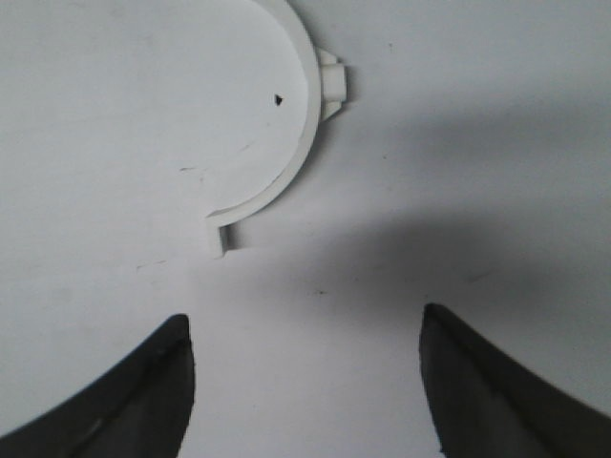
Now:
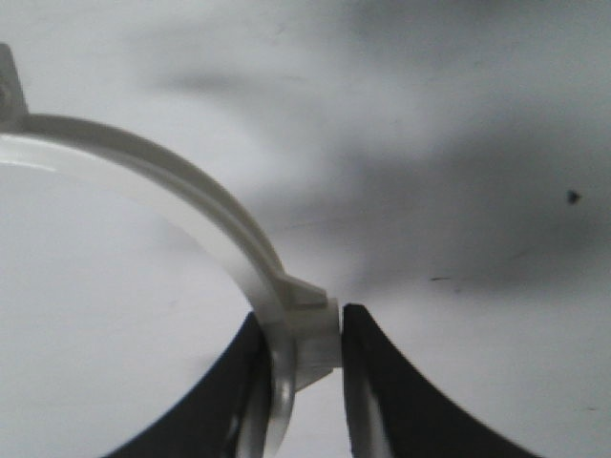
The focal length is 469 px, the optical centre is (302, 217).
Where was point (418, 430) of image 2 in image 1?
on the gripper
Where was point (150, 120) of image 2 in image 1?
out of view
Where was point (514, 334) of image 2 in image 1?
[257, 220]
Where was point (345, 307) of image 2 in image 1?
on the gripper
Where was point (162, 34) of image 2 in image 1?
out of view
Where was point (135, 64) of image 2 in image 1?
out of view
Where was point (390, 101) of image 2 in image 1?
[143, 28]
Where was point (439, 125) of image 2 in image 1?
[179, 46]
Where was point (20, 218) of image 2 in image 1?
out of view
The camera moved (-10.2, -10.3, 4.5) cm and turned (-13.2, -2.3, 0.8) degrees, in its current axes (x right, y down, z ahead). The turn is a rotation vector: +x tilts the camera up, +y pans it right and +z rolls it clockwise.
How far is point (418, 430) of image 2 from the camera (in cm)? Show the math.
Same point in image 1: it moves with the camera, so can't triangulate
Depth ~ 6.6 cm
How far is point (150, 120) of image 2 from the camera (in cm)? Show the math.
Same point in image 1: out of view, so can't triangulate
Depth ~ 16.9 cm
